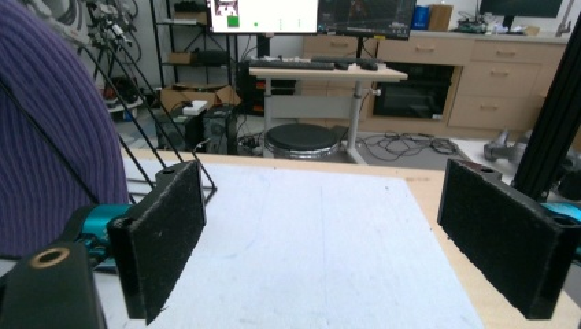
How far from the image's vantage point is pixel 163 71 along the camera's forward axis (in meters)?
3.222

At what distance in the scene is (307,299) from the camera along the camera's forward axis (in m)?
0.245

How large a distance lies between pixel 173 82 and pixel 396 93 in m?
2.372

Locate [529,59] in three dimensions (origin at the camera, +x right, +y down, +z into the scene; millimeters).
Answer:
(1950, -850, 2409)

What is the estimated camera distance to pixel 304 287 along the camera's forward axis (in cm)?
25.6

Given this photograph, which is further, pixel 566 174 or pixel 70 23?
pixel 70 23

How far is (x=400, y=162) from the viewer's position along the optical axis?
2188 millimetres

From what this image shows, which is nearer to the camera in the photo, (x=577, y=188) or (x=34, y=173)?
(x=34, y=173)

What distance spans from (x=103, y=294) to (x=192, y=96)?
2574 mm

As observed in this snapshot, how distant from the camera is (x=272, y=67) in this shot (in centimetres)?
154.6

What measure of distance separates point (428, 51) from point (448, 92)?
17.12 inches

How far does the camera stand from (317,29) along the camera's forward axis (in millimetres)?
1728

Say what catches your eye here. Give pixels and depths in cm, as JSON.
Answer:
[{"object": "hat", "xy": [47, 150], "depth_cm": 21.7}]

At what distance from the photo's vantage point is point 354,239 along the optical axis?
1.041 ft

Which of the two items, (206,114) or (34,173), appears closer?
(34,173)

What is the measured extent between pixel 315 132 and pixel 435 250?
1056 millimetres

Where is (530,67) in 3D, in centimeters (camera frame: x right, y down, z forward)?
(197.9, -79.0, 243.0)

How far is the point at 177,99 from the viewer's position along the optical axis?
263.3cm
